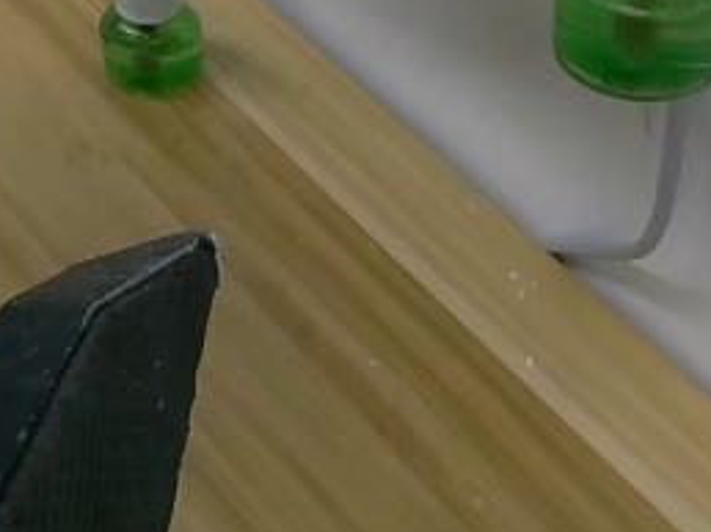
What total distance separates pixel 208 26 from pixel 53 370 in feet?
1.600

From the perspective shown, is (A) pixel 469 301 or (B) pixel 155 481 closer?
(B) pixel 155 481

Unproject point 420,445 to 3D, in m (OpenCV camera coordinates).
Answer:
(0.025, 0.065, 0.407)

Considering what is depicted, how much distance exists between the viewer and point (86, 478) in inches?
3.03

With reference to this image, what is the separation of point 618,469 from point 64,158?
0.266m

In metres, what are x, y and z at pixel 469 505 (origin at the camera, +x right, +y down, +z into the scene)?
(0.042, 0.085, 0.394)

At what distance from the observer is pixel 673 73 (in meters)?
0.251

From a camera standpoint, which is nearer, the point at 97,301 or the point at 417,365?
the point at 97,301

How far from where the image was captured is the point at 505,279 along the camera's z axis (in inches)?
17.96

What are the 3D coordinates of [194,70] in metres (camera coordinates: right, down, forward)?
(-0.074, -0.092, 0.511)

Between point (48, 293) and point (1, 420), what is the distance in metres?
0.016

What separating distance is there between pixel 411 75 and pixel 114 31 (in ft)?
0.443

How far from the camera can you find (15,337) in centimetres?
8.0

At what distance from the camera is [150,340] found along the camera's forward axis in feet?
0.297

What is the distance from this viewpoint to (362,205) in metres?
0.476

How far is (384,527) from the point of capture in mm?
388

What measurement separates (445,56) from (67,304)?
39.9 cm

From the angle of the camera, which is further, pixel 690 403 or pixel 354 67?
pixel 354 67

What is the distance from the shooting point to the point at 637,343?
0.440 meters

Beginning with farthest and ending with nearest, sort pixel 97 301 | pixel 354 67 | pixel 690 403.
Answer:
pixel 354 67, pixel 690 403, pixel 97 301

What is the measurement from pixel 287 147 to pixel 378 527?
0.183 metres

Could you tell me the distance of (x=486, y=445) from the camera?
408 mm

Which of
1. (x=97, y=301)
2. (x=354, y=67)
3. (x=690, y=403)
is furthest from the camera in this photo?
(x=354, y=67)
